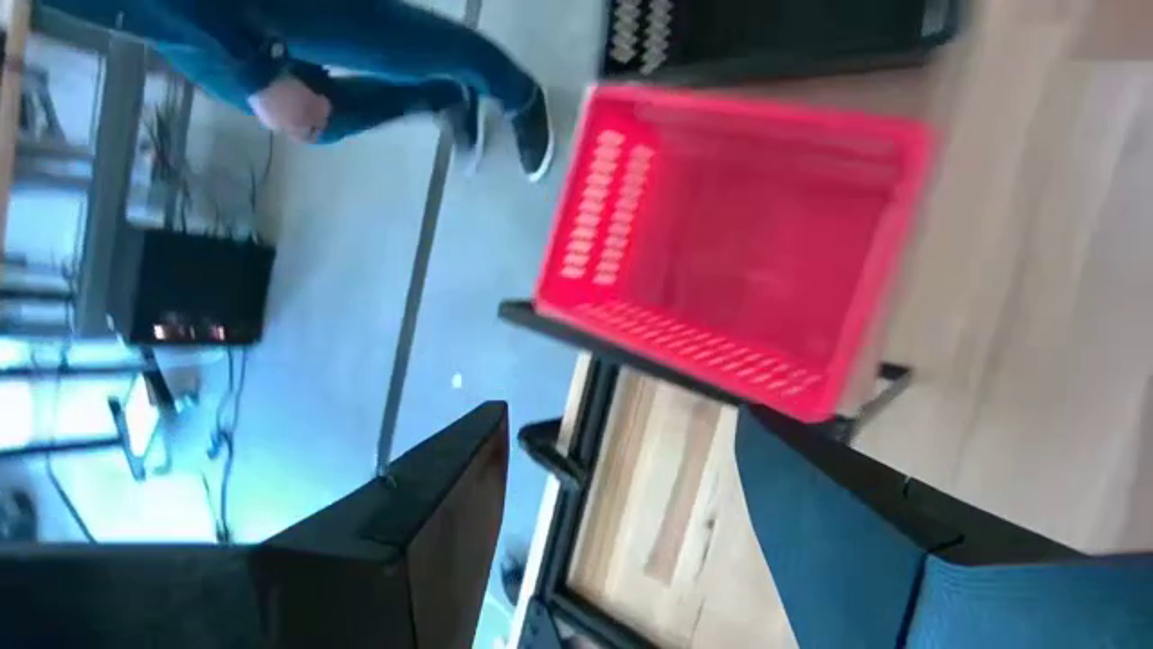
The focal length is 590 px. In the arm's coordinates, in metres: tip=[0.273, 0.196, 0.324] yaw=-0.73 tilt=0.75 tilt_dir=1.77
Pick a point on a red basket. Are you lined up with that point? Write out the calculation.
Red basket: pixel (739, 204)
Going straight down, the gripper lands at: (830, 402)
Gap right in the image ≈ -0.052 m
Gap up in the image ≈ 0.097 m
Image right, in the arm's axes = (cos(yaw), sin(yaw)) = (cos(-0.73), sin(-0.73)) = (0.745, -0.667)
Image up, in the arm's axes = (-sin(yaw), cos(yaw)) = (0.667, 0.745)
Move = gap right × image right + gap up × image up = -0.052 × (0.745, -0.667) + 0.097 × (0.667, 0.745) = (0.026, 0.107) m
Goal = tip + move = (0.273, 0.196) + (0.026, 0.107) = (0.299, 0.303) m
Length of the move = √(0.026² + 0.107²) = 0.110 m
Lined up (within 0.02 m)? 0.110 ≥ 0.02, so no
